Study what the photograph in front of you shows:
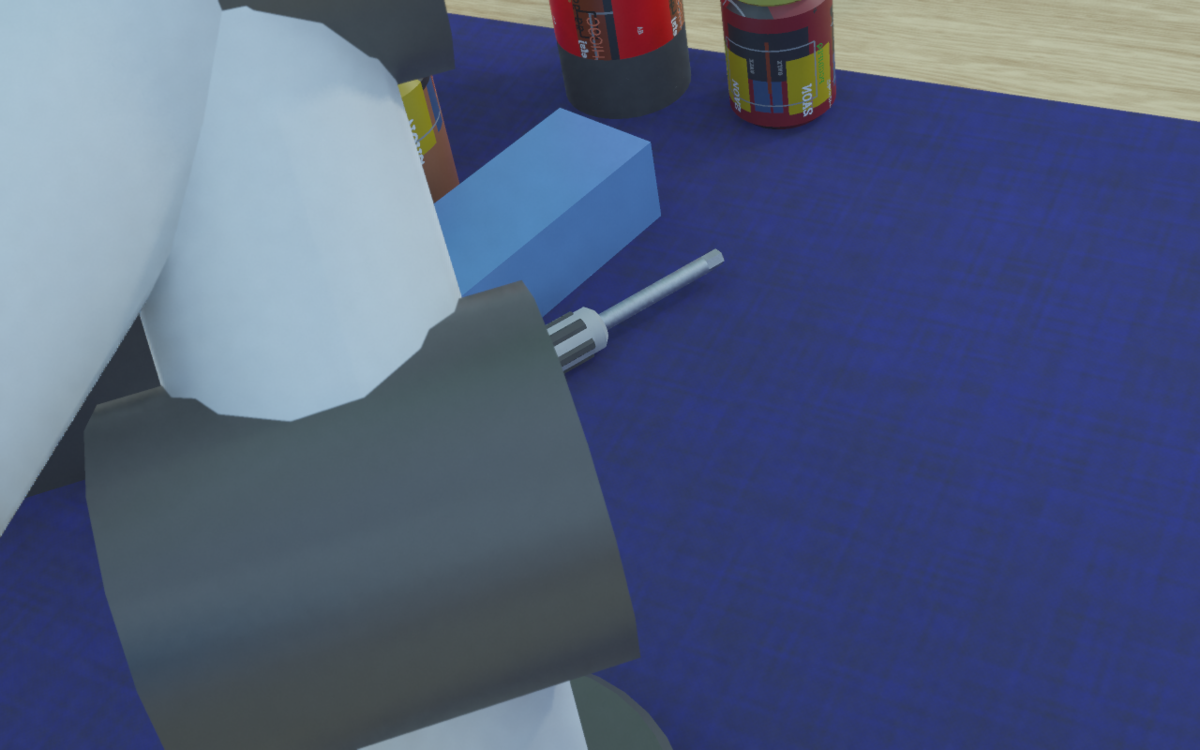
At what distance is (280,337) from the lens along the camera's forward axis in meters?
0.37

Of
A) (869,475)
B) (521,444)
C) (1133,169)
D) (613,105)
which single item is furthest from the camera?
(613,105)

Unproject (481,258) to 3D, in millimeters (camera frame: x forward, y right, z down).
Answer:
(723, -57, -56)

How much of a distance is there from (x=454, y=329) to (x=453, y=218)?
37.1 cm

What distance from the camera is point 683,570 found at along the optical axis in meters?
0.63

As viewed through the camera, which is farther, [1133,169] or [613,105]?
[613,105]

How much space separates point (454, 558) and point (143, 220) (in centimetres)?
10.9

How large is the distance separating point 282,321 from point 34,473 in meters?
0.07

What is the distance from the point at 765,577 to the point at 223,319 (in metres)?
0.31

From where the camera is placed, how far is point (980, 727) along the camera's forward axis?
0.56 meters

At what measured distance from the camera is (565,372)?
0.72 m

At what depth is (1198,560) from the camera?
597mm

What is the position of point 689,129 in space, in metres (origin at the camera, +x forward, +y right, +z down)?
(0.858, 0.051, -0.140)

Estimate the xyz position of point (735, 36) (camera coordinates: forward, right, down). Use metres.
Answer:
(0.811, 0.073, -0.183)

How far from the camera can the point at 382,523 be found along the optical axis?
1.174 ft

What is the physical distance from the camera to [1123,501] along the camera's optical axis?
2.044ft

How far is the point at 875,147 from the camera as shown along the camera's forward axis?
822 millimetres

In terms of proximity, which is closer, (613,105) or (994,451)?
(994,451)

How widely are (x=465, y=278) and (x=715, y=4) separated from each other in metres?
1.51

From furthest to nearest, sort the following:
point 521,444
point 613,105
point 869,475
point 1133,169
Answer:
point 613,105, point 1133,169, point 869,475, point 521,444

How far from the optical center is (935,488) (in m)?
0.64

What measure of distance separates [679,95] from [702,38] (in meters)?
1.23
